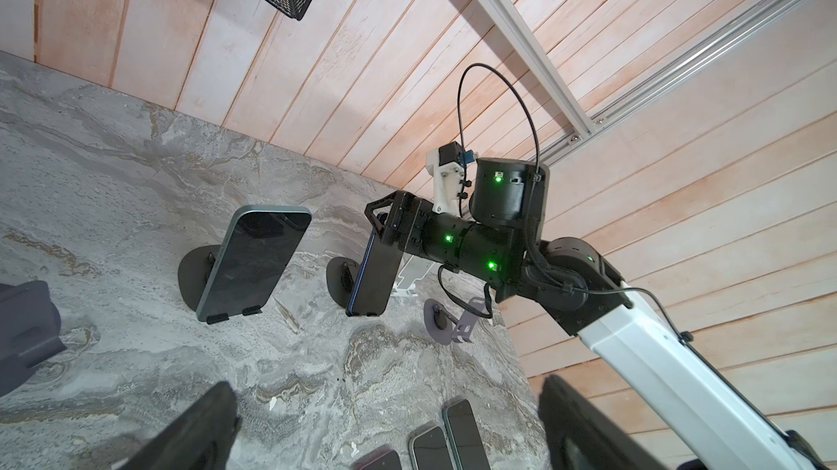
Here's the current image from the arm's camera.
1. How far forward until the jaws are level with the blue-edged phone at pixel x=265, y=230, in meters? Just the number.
0.177
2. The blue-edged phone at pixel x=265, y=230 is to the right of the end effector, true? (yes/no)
no
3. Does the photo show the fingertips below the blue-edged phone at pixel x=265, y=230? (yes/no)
yes
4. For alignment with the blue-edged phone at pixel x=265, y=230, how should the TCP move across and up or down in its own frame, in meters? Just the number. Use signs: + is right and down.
(-0.103, 0.041)
